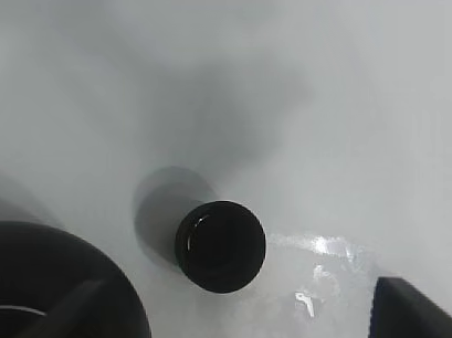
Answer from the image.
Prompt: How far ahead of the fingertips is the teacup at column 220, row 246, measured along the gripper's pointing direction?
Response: It's 17.0 cm.

